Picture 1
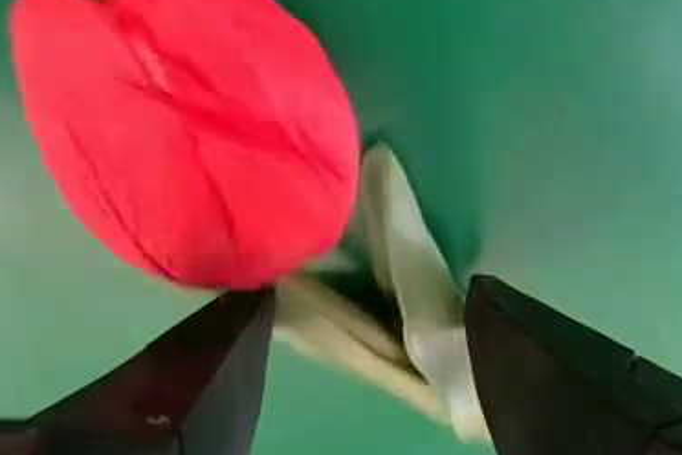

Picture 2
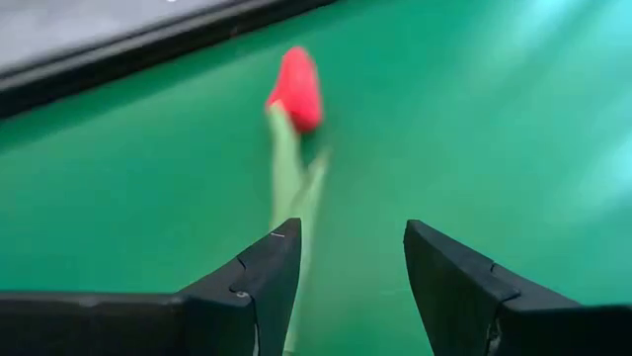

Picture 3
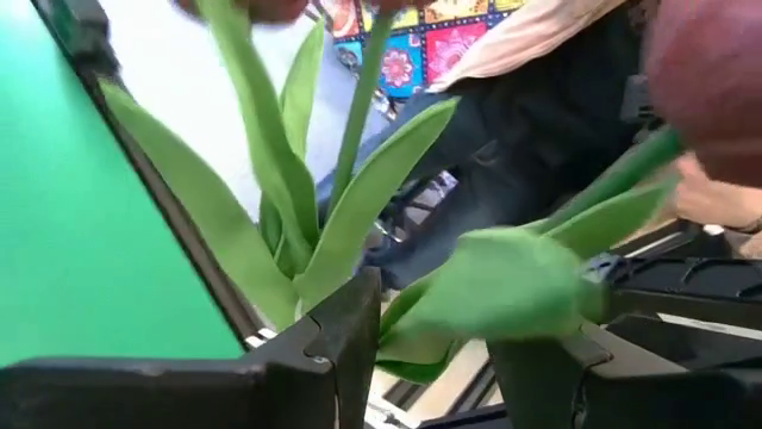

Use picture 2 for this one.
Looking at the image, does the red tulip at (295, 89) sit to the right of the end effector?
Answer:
no
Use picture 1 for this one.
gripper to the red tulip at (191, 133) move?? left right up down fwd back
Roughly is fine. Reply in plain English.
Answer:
It's 23 mm left, 36 mm up and 22 mm back.
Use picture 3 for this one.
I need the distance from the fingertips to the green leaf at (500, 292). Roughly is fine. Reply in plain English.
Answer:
Around 40 mm, I'd say.
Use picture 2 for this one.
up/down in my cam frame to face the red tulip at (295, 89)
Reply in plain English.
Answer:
Up, in the image.
